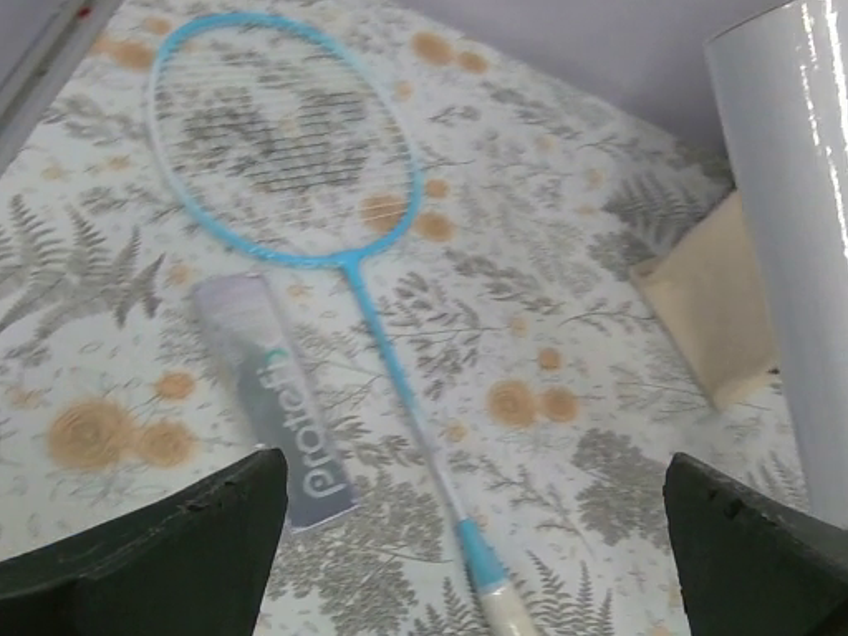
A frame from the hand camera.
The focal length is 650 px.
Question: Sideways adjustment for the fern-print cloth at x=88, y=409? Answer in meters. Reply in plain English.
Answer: Roughly 0.24m to the left.

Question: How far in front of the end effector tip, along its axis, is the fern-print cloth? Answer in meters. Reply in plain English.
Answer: 0.16m more.

